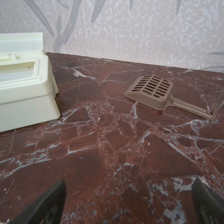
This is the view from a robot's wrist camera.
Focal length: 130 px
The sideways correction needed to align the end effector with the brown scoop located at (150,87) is 1.9 in right.
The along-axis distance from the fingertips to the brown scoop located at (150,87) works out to 8.6 in.
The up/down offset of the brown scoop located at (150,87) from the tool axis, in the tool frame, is 0.3 in up.
